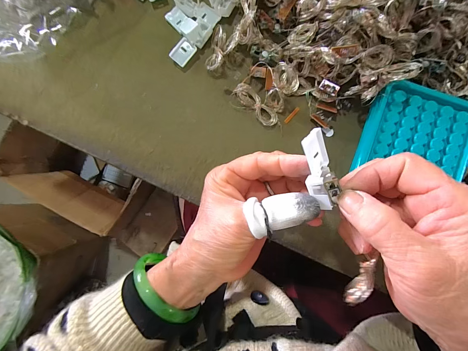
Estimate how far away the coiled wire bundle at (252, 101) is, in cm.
26.6
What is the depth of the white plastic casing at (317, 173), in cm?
16.3
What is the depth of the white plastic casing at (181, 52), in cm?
27.4
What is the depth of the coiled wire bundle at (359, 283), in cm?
16.1
